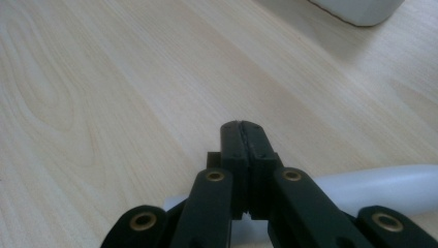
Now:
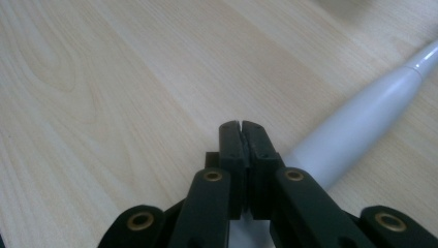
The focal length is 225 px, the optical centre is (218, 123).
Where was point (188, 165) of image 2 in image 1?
hidden
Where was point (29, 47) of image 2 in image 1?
[27, 81]
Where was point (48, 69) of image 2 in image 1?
[45, 106]
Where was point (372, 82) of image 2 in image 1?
[373, 126]
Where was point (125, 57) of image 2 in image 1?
[125, 94]
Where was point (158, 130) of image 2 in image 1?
[158, 175]
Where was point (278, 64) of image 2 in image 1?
[280, 106]
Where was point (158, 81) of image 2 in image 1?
[159, 121]
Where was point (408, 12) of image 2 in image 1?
[405, 55]
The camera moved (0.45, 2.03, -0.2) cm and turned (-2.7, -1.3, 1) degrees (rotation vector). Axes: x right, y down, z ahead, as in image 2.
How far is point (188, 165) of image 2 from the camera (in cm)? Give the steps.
Match in image 1: hidden, so can't triangulate
Estimated depth ≈ 12.4 cm
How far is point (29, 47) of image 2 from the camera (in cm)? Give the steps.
Match in image 1: (27, 81)
Lens distortion: small
With the camera's turn undone = (27, 81) rotated by (2.7, 1.3, -1) degrees = (33, 74)
Disparity in y = 74 − 47 = 27 px
Pixels from centre = 74 − 123 = -49 px
Depth = (focal length × move down − pixels from centre × move ahead) / disparity = (225 × 2.03 − (-49) × (-0.2)) / 27 = (456.75 − 9.8) / 27 = 446.95 / 27 = 16.6 cm
